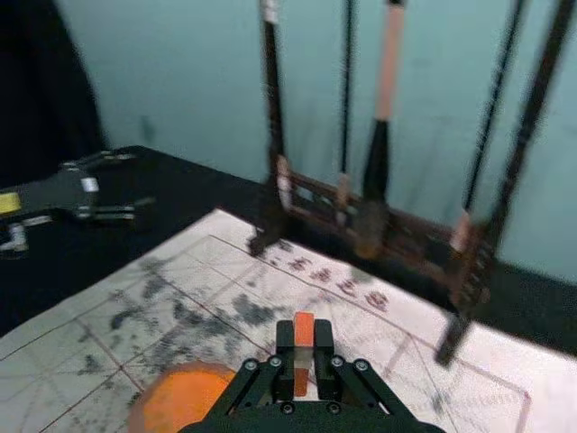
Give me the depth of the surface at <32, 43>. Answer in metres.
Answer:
approximately 0.768 metres
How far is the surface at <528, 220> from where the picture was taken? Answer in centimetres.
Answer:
approximately 38.5 centimetres
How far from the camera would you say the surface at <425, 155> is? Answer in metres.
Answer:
approximately 0.427 metres
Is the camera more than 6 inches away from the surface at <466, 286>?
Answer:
yep
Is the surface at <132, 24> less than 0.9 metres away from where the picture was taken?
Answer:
yep
